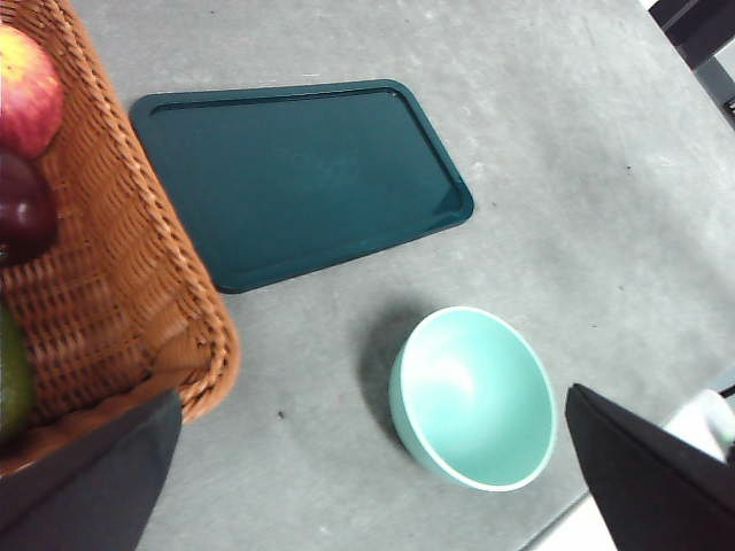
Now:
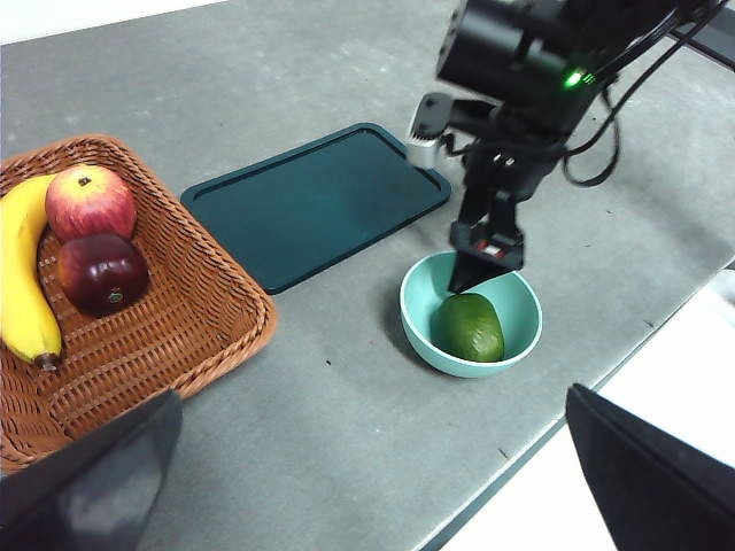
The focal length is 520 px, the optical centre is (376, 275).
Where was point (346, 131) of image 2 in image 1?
[371, 85]
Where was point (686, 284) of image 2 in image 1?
[674, 399]
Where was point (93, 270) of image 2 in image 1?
out of view
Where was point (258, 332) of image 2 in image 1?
[210, 386]
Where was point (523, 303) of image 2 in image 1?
[533, 396]
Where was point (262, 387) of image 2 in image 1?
[184, 435]
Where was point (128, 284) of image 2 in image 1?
[20, 240]
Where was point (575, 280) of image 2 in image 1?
[575, 366]
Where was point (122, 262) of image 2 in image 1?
[19, 207]
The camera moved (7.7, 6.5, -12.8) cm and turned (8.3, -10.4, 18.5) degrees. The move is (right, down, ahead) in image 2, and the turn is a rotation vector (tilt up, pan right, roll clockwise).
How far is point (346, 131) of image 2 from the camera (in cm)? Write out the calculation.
Same point in image 1: (371, 85)
Lens distortion: small
With the camera's turn undone = (371, 85) rotated by (-8.3, 10.4, -18.5) degrees = (416, 161)
Shift in x = 416 - 346 = 70 px
Pixels from centre = 416 - 376 = 40 px
Depth = (focal length * move right - pixels from centre * move ahead) / shift = (520 * 7.7 - 40 * (-12.8)) / 70 = (4004 - (-512)) / 70 = 4516 / 70 = 64.5 cm
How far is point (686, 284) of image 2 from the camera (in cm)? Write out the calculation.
Same point in image 1: (674, 399)
Lens distortion: small
With the camera's turn undone = (674, 399) rotated by (-8.3, 10.4, -18.5) degrees = (872, 366)
Shift in x = 872 - 686 = 186 px
Pixels from centre = 872 - 376 = 496 px
Depth = (focal length * move right - pixels from centre * move ahead) / shift = (520 * 7.7 - 496 * (-12.8)) / 186 = (4004 - (-6348.8)) / 186 = 10352.8 / 186 = 55.7 cm
